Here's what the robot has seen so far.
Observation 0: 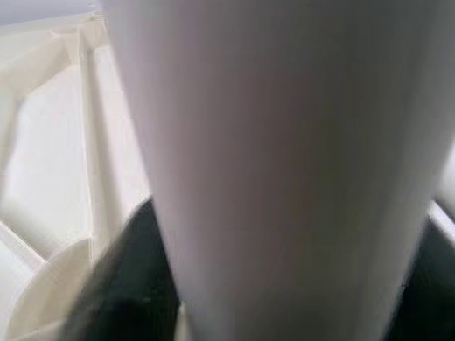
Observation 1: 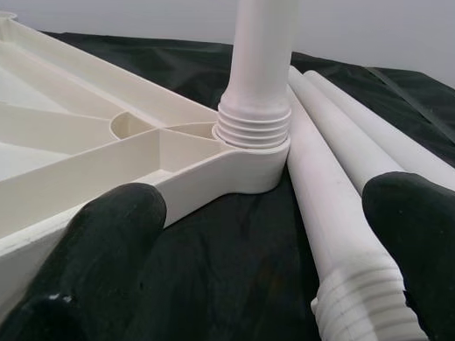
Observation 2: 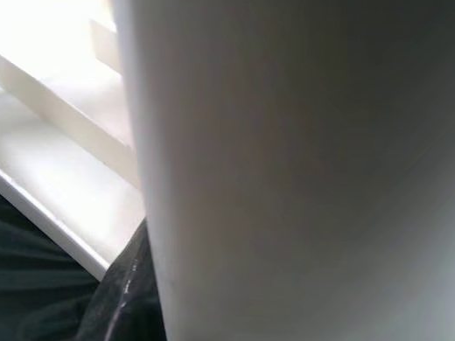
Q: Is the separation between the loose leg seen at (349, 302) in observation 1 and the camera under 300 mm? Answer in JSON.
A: {"value": true}
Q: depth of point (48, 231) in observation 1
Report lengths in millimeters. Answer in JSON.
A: {"value_mm": 129}
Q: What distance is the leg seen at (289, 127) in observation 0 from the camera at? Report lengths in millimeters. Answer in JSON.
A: {"value_mm": 50}
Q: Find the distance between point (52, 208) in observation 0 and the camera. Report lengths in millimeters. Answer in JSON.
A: {"value_mm": 182}
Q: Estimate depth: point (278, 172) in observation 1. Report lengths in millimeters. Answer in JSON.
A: {"value_mm": 219}
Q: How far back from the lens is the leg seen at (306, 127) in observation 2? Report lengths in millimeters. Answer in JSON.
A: {"value_mm": 49}
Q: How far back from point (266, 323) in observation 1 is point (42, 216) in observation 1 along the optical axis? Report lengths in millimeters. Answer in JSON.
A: {"value_mm": 27}
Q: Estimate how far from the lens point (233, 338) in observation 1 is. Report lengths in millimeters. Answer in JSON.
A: {"value_mm": 139}
